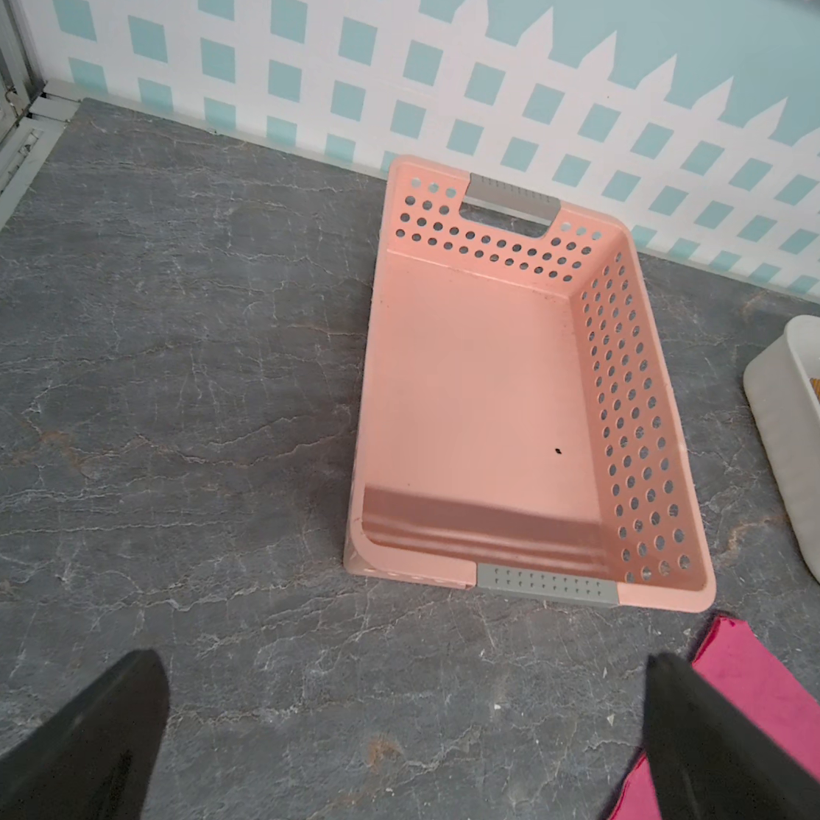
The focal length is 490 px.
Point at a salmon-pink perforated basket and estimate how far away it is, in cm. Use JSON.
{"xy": [521, 472], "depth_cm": 37.4}
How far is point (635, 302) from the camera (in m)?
0.387
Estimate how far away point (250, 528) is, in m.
0.307
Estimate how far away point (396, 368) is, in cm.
38.7
